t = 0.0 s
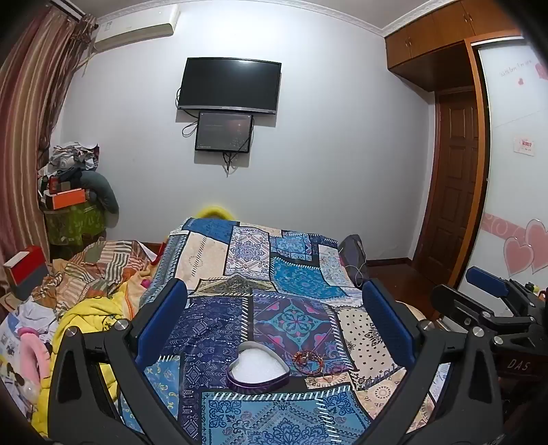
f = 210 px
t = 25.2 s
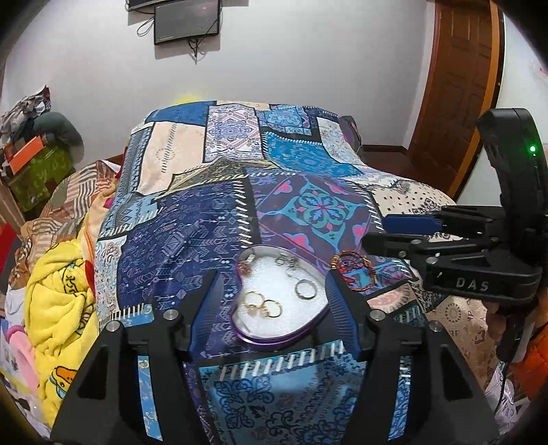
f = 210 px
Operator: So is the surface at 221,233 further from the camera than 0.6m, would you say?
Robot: nope
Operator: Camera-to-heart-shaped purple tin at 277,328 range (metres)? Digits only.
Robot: 0.16
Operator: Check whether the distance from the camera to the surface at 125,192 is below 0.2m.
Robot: nope
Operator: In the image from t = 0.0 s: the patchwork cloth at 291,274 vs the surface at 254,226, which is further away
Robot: surface at 254,226
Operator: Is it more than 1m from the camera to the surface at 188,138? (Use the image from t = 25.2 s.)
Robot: nope
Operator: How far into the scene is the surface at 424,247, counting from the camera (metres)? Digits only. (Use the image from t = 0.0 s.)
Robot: 1.84
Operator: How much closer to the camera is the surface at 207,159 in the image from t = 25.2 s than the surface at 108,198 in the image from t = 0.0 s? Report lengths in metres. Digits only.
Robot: 0.74
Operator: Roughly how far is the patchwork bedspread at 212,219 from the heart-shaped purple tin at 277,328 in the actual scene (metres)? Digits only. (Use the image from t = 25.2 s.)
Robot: 0.16
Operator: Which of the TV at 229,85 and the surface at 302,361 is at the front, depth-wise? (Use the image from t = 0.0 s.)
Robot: surface at 302,361
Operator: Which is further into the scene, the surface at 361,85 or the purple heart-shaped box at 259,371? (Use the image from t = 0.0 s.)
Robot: surface at 361,85
